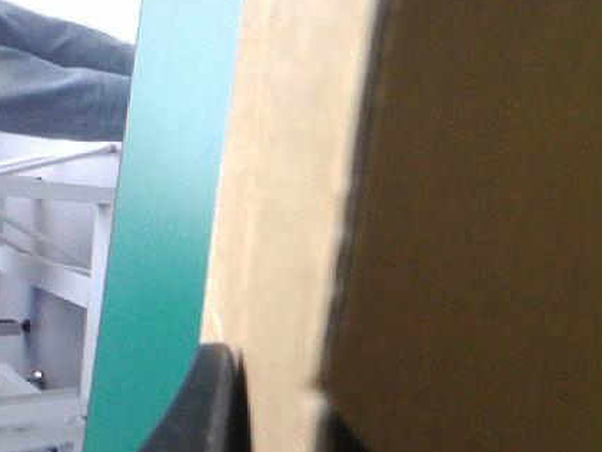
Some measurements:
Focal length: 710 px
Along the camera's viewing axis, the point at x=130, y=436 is 45.3 cm out.
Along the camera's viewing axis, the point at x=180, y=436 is 8.6 cm out.
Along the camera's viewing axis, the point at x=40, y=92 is 116.3 cm out.
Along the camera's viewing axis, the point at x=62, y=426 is 178.8 cm out.
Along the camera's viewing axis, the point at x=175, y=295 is 42.6 cm out.
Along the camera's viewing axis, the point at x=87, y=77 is 122.8 cm out.
